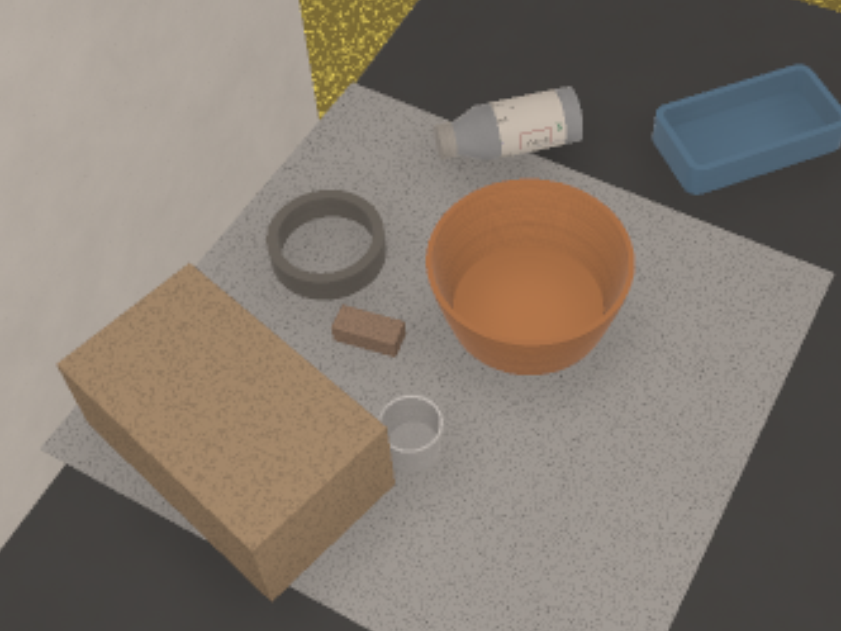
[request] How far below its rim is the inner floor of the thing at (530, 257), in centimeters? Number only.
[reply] 6.1
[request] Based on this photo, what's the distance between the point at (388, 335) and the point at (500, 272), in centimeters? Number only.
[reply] 11.1
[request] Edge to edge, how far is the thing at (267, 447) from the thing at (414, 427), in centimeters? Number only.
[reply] 0.7
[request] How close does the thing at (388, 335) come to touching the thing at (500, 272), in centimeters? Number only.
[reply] 3.0
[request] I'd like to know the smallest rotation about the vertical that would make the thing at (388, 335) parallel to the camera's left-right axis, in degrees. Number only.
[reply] 20
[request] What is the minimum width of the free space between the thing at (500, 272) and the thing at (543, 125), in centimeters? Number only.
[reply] 7.2
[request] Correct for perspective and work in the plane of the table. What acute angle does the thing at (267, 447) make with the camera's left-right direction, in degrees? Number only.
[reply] 44
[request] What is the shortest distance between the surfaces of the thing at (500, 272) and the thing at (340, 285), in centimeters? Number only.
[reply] 5.2
